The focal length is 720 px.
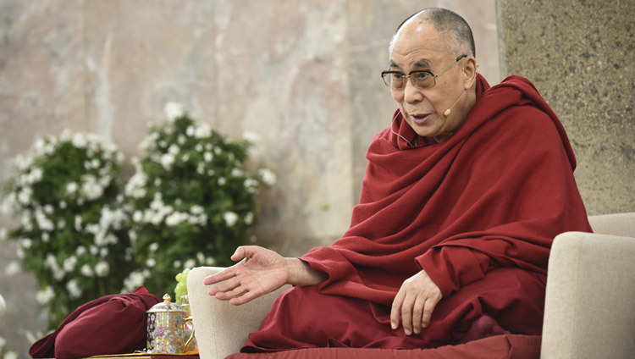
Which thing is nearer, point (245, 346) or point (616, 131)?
point (245, 346)

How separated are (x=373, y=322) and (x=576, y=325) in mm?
562

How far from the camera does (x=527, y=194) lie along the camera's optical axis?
6.86 feet

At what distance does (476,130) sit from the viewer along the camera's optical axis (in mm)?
2293

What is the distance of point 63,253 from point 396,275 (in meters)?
3.80

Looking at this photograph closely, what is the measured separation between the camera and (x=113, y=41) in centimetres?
599

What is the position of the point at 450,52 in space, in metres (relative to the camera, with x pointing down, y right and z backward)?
(-0.42, 0.44, -2.36)

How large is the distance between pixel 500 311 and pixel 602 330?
245 mm

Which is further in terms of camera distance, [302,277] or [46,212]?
[46,212]

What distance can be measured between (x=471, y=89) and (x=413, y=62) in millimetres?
257

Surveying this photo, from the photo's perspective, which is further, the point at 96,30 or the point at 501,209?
the point at 96,30

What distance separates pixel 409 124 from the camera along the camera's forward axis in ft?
8.34

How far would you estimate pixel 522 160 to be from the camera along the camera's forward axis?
2125 mm

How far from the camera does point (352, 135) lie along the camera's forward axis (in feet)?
16.9

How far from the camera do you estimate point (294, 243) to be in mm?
5387

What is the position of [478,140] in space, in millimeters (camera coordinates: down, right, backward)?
(-122, 510, -2266)

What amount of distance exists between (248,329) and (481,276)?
29.5 inches

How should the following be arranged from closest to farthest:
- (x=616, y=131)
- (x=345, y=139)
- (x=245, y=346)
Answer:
1. (x=245, y=346)
2. (x=616, y=131)
3. (x=345, y=139)

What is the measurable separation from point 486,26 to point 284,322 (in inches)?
122

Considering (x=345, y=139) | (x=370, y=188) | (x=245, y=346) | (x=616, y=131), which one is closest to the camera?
(x=245, y=346)

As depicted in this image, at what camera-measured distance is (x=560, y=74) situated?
3.28m

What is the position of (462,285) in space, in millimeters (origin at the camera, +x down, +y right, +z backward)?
(282, 385, -1902)

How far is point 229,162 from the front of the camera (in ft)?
17.1
